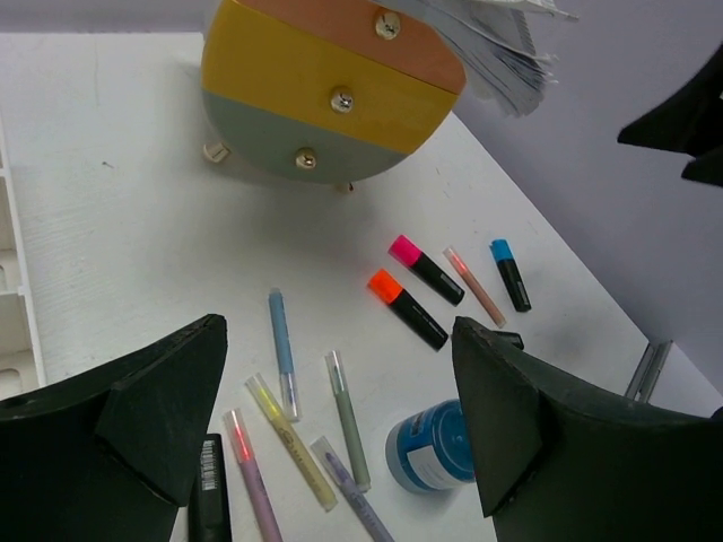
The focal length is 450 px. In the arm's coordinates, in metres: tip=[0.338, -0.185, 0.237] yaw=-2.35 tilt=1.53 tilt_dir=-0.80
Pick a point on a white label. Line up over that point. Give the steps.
White label: pixel (425, 463)
Spot straight below the gripper: (193, 468)
Error right in the image ≈ 0.166 m
Error up in the image ≈ 0.013 m
Image right, in the arm's axes = (cos(yaw), sin(yaw)) = (cos(-2.35), sin(-2.35)) = (-0.703, -0.711)
Image up, in the arm's axes = (-sin(yaw), cos(yaw)) = (0.711, -0.703)
Move = error right × image right + error up × image up = 0.166 × (-0.703, -0.711) + 0.013 × (0.711, -0.703) = (-0.107, -0.127) m
New position = tip + move = (0.338, -0.185) + (-0.107, -0.127) = (0.231, -0.312) m
Length of the move = √((-0.107)² + (-0.127)²) = 0.166 m
Lined up already (within 0.02 m)? 0.166 ≥ 0.02, so no
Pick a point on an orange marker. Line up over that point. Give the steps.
Orange marker: pixel (382, 282)
Spot straight below the gripper: (193, 468)
Error right in the image ≈ 0.150 m
Error up in the image ≈ 0.201 m
Image right, in the arm's axes = (cos(yaw), sin(yaw)) = (cos(-2.35), sin(-2.35)) = (-0.703, -0.711)
Image up, in the arm's axes = (-sin(yaw), cos(yaw)) = (0.711, -0.703)
Move = error right × image right + error up × image up = 0.150 × (-0.703, -0.711) + 0.201 × (0.711, -0.703) = (0.037, -0.248) m
New position = tip + move = (0.338, -0.185) + (0.037, -0.248) = (0.375, -0.433) m
Length of the move = √(0.037² + (-0.248)²) = 0.251 m
Lined up already (within 0.02 m)? 0.251 ≥ 0.02, so no
